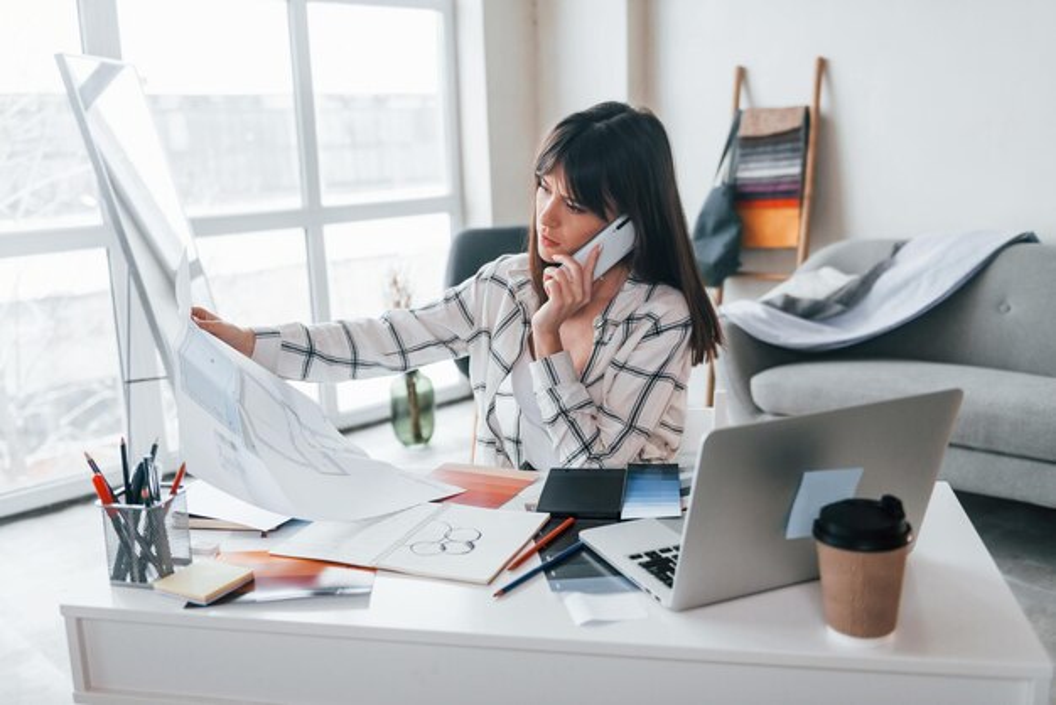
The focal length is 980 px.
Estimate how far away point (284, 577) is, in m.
1.03
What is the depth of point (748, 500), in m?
0.91
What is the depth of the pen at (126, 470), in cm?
107.7
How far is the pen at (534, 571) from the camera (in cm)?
104.0
